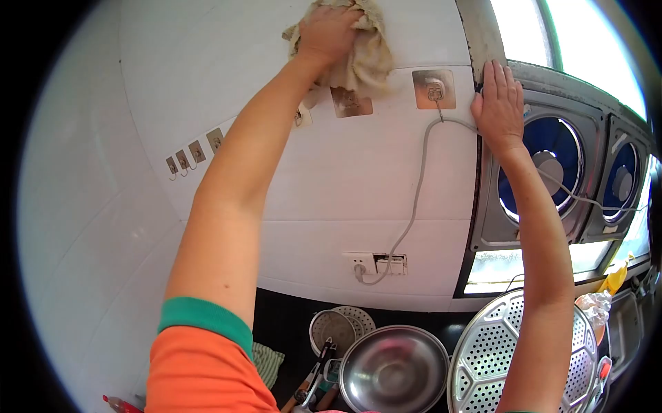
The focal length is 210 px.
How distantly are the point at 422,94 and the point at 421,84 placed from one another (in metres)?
0.018

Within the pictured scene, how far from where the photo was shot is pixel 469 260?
1.492ft

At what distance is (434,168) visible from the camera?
0.333 m

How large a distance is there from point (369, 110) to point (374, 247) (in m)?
0.324

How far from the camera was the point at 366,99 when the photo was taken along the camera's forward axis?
1.014ft

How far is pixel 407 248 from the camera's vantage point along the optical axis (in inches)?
19.43

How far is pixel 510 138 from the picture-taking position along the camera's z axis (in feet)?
0.700

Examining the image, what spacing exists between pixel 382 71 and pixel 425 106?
0.089 m

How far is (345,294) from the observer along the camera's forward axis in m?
0.651

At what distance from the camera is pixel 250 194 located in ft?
0.553

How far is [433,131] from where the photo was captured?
296 millimetres

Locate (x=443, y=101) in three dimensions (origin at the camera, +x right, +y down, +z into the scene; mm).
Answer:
(161, -184, 272)

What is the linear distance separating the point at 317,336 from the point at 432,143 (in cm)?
69.4

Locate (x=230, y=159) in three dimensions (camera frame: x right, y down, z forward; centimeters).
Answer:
(-8.9, -4.7, 14.9)

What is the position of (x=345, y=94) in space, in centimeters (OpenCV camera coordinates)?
(0.6, -20.5, 31.3)

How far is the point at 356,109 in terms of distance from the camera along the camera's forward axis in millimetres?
324
